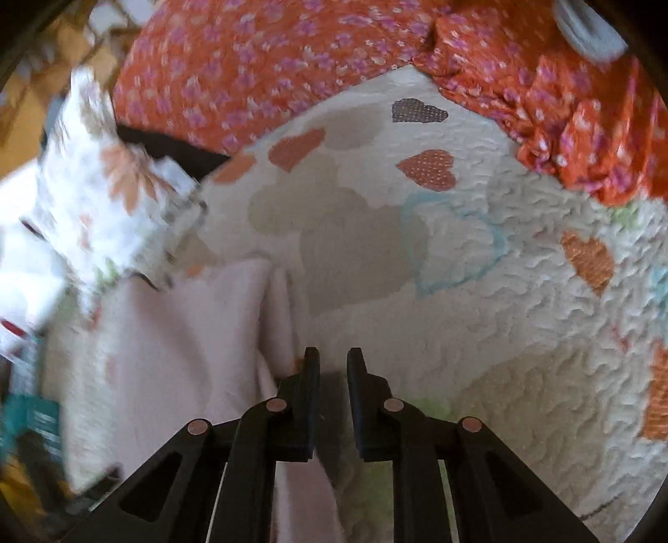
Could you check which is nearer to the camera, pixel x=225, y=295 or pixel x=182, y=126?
Looking at pixel x=225, y=295 and pixel x=182, y=126, the camera sits closer to pixel x=225, y=295.

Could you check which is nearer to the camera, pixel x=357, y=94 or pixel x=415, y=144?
Looking at pixel x=357, y=94 and pixel x=415, y=144, the camera sits closer to pixel x=415, y=144.

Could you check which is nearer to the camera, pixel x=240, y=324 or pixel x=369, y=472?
Looking at pixel x=240, y=324 and pixel x=369, y=472, the camera sits closer to pixel x=369, y=472.

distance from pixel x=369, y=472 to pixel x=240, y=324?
Measured in 3D, the distance from pixel x=369, y=472 to pixel x=240, y=324 is 13.5 cm.

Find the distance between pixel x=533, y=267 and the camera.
Pixel x=533, y=267 is at a depth of 14.5 cm.

